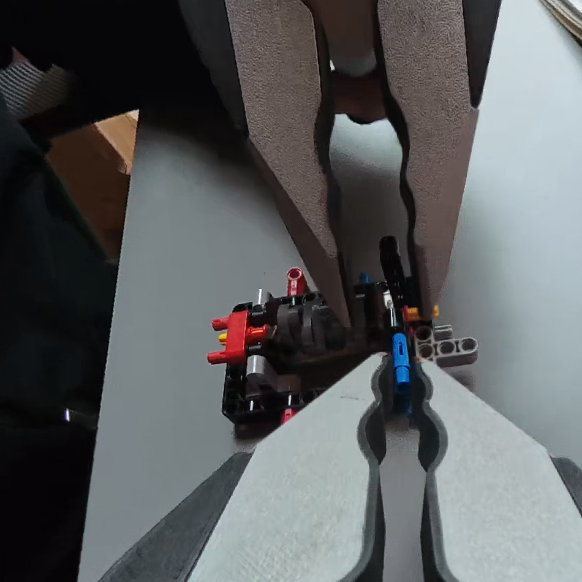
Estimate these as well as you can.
<question>As seen in the photo, which lies farther from the camera: the spot at (293,353) or the spot at (569,0)?</question>
<answer>That would be the spot at (569,0).</answer>
<question>Depth to the spot at (258,568), please. Answer in cm.</question>
<answer>6.9 cm.</answer>
<question>What's the as-the-crow-flies distance from the spot at (249,291) to the spot at (258,568)? Answer in cm.</question>
<answer>It's about 19.1 cm.</answer>
<question>Where along the depth axis is the spot at (400,304), counting from the camera? Answer in cm.</question>
<answer>Around 17.9 cm.</answer>
<question>I need the actual distance from the spot at (460,325) to the spot at (569,0), not the on-screen one. Answer in cm.</question>
<answer>20.9 cm or so.</answer>
